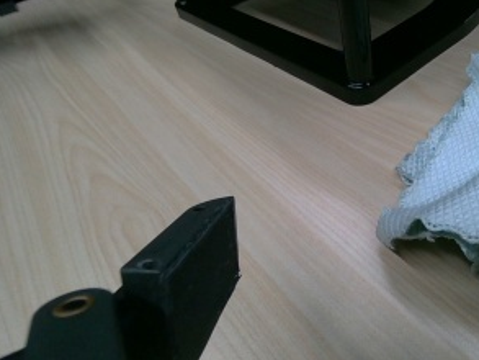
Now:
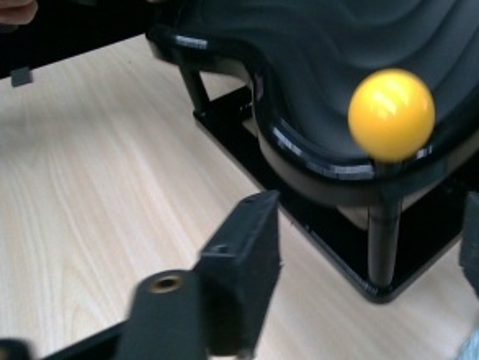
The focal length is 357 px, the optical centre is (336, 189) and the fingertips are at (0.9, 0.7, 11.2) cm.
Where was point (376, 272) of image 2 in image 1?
[354, 67]
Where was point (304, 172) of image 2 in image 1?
out of view
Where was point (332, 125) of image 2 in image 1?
out of view
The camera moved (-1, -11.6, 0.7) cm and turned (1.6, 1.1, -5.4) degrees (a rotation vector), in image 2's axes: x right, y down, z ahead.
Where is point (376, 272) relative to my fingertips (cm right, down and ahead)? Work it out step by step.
In image 1: (354, 67)
Lens distortion: small
Without the rotation = (354, 67) rotated by (-1.6, -1.1, 5.4) degrees = (358, 80)
Shift in y = 80 - 272 = -192 px
Pixels from centre = 80 - 189 = -109 px
Depth = (focal length × move down - pixels from centre × move ahead) / shift = (357 × (-11.6) - (-109) × 0.7) / (-192) = (-4141.2 - (-76.3)) / (-192) = -4064.9 / (-192) = 21.2 cm
Right of the camera = (x - centre x) × depth / focal length = (376 - 336) × 21.2 / 357 = 2.4 cm
Down from the camera = (y - centre y) × depth / focal length = (272 - 189) × 21.2 / 357 = 4.9 cm
Offset = (right, down, depth) - fingertips = (2.4, 4.9, 21.2) - (0.9, 0.7, 11.2) = (1.5, 4.2, 10.0) cm
Between the fingers? no
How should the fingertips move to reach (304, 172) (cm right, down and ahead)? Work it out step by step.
In image 1: out of view, so can't triangulate
Depth by eye ≈ 16.1 cm
Right of the camera = (x - centre x) × depth / focal length = (304 - 336) × 16.1 / 357 = -1.4 cm
Down from the camera = (y - centre y) × depth / focal length = (172 - 189) × 16.1 / 357 = -0.8 cm
Offset = (right, down, depth) - fingertips = (-1.4, -0.8, 16.1) - (0.9, 0.7, 11.2) = (-2.3, -1.5, 4.9) cm
Between the fingers? no
